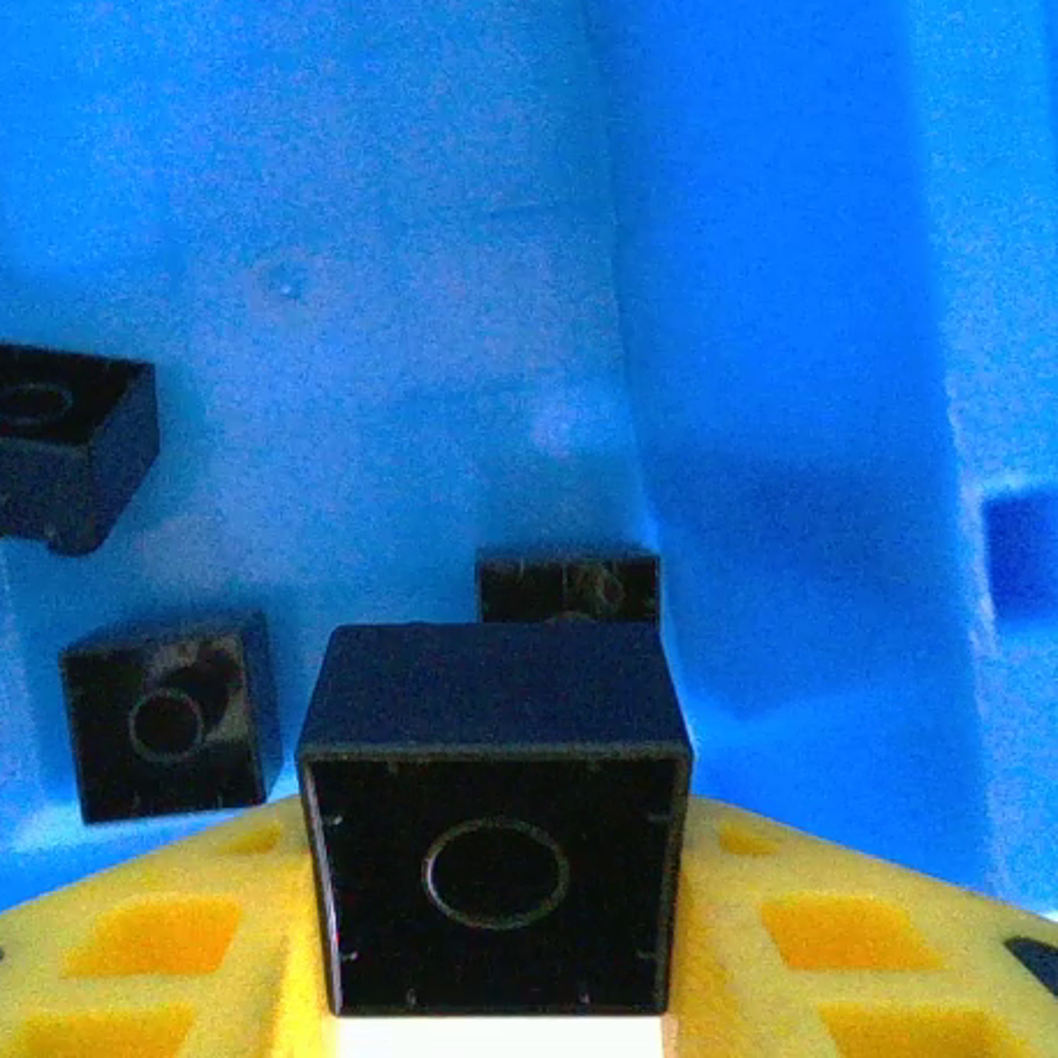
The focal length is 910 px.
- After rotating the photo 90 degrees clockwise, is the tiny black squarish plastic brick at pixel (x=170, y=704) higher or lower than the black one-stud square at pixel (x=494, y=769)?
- higher
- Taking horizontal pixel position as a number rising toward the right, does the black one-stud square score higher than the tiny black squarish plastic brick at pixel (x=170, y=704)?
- yes
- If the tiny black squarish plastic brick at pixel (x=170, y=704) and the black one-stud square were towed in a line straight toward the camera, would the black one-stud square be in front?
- yes
